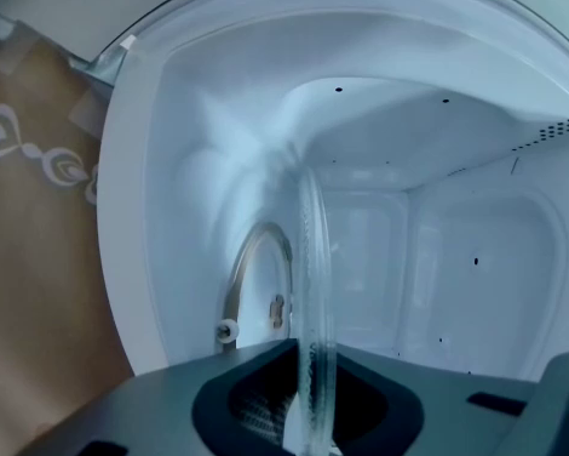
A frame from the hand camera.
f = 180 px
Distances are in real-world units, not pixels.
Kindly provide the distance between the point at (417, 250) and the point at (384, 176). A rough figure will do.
About 5 inches
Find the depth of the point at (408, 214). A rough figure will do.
About 9 inches
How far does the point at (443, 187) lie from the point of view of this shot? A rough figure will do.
About 6 inches
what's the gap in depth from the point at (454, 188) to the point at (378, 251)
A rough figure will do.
About 5 inches
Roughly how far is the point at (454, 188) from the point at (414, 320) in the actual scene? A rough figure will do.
About 8 inches
